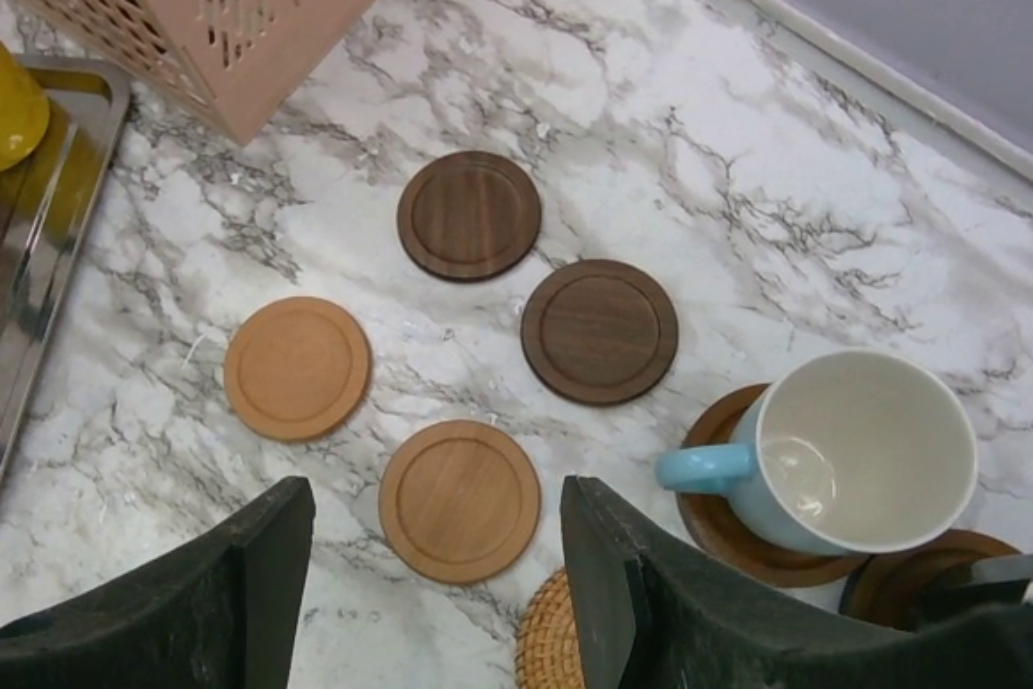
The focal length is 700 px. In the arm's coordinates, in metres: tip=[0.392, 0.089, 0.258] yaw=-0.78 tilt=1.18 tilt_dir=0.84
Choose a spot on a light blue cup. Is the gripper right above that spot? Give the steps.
Light blue cup: pixel (852, 457)
Where the gripper would land: (492, 566)
Error right in the picture: about 0.182 m
Error up in the picture: about 0.048 m
Picture right, in the arm's axes = (cos(yaw), sin(yaw)) = (cos(-0.78), sin(-0.78)) = (0.711, -0.703)
Picture up, in the arm's axes = (-sin(yaw), cos(yaw)) = (0.703, 0.711)
Move = error right * picture right + error up * picture up = 0.182 * (0.711, -0.703) + 0.048 * (0.703, 0.711) = (0.163, -0.094) m
Goal = tip + move = (0.392, 0.089) + (0.163, -0.094) = (0.555, -0.005) m
Length of the move = sqrt(0.163^2 + (-0.094)^2) = 0.188 m
Lined up (within 0.02 m)? 0.188 >= 0.02, so no
